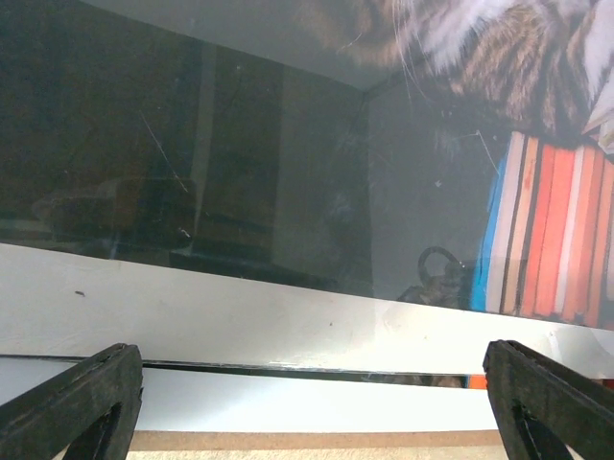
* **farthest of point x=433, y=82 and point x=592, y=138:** Point x=592, y=138
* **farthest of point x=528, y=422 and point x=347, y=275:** Point x=347, y=275
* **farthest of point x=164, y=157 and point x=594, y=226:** Point x=594, y=226
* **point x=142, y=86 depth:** 3.8 inches
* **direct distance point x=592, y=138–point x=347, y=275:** 5.9 inches
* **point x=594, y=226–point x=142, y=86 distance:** 8.3 inches
